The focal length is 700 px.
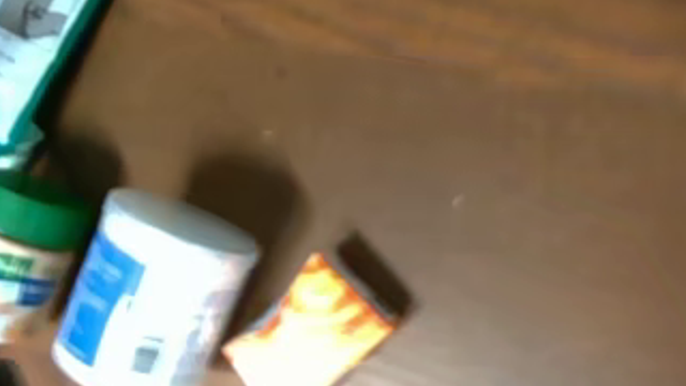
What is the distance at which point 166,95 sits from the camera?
16.27 inches

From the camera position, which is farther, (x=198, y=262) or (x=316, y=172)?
(x=316, y=172)

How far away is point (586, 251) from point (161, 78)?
0.259m

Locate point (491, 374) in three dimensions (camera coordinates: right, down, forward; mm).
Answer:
(70, 85, 330)

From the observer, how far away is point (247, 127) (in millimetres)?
391

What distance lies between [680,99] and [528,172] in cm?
7.5

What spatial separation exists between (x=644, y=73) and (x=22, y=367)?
39.0 centimetres

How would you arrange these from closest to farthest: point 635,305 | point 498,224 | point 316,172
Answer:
point 635,305
point 498,224
point 316,172

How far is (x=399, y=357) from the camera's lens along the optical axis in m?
0.347

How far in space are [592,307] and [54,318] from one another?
309mm

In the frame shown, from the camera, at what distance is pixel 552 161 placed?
0.329 meters

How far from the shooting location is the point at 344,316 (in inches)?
12.93

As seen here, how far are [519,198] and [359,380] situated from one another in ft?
0.397

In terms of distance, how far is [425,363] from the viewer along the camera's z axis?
13.46 inches

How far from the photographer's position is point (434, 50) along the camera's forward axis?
35.5cm

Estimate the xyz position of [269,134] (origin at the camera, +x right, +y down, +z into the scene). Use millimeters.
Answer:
(-41, -33, 386)

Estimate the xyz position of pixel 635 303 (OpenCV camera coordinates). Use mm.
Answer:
(131, 49, 310)

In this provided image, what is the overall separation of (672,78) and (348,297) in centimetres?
18.0

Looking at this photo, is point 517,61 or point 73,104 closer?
point 517,61

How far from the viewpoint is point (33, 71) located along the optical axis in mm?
418

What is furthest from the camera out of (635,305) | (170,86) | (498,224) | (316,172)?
(170,86)

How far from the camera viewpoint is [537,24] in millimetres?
337
